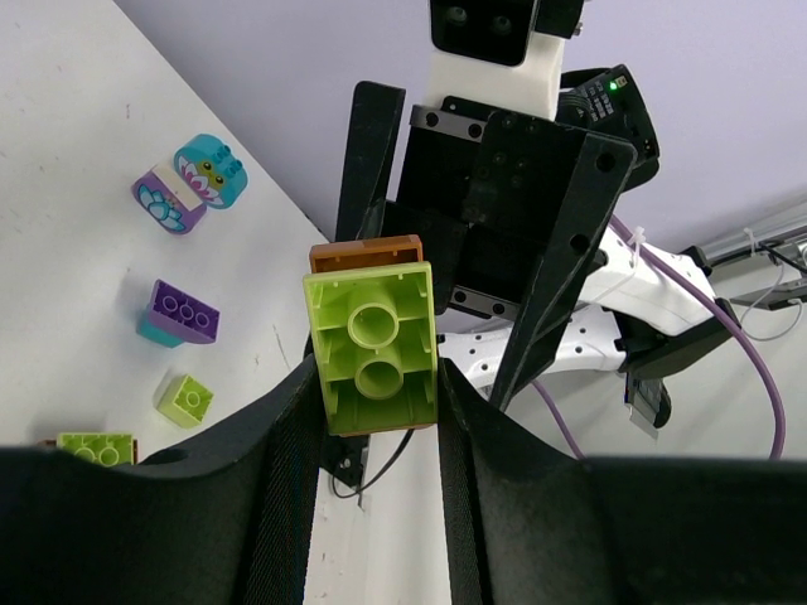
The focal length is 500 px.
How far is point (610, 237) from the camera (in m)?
0.380
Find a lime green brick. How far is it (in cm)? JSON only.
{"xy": [371, 315], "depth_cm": 12.7}
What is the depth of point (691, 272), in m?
0.438
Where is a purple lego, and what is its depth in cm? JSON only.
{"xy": [174, 311], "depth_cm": 40.4}
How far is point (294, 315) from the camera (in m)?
0.609
